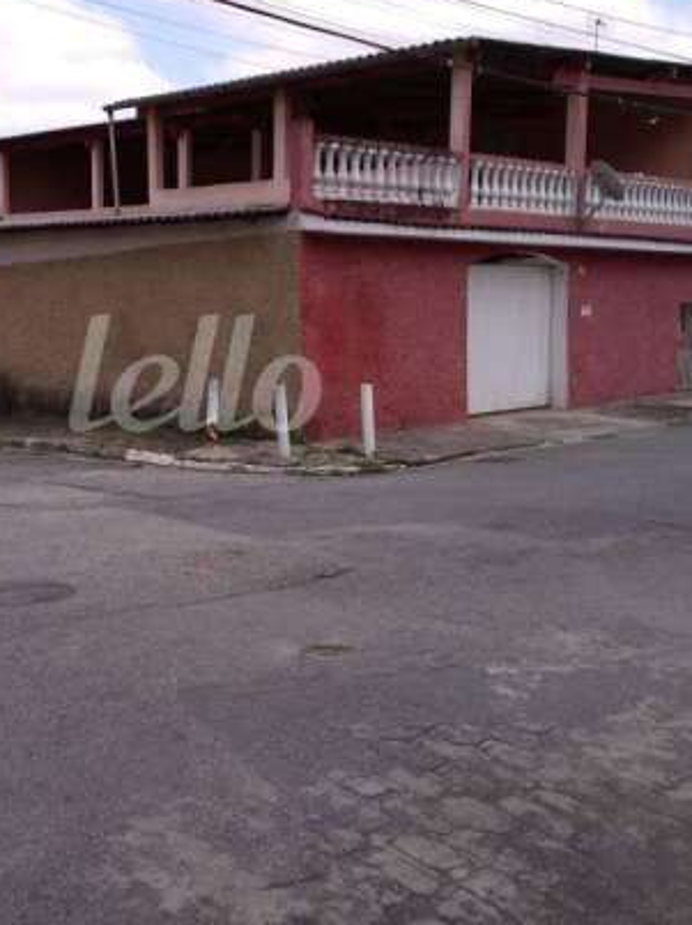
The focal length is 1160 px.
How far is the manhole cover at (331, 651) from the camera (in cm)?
582.0
